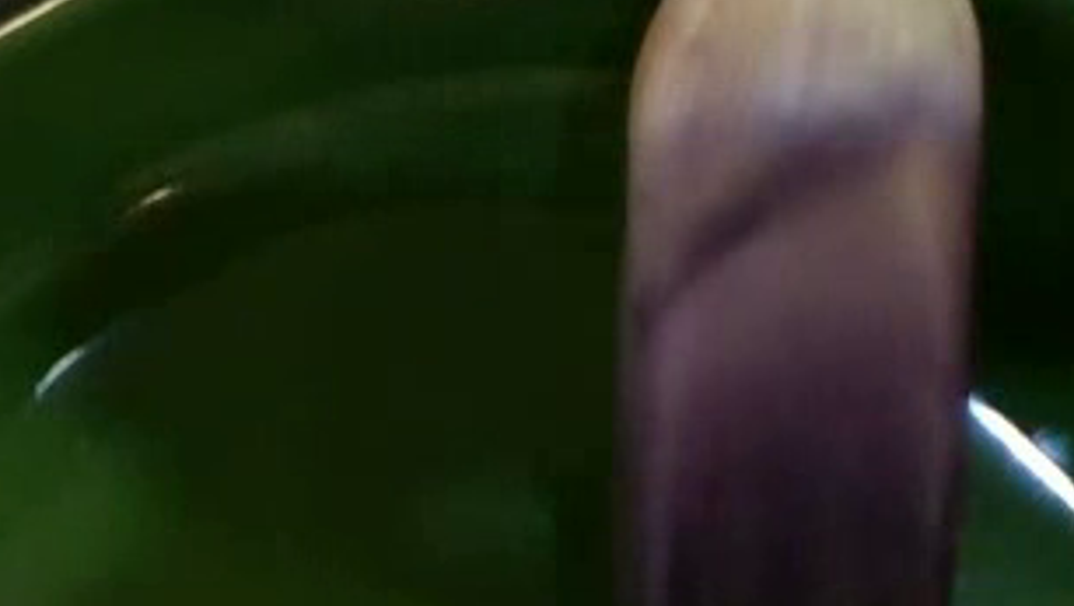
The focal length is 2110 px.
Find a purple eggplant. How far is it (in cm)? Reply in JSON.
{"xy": [802, 110], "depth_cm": 15.5}
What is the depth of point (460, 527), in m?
0.229
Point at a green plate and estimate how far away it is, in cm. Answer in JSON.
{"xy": [43, 544], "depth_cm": 23.2}
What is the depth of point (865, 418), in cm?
15.6
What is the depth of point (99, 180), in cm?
22.0
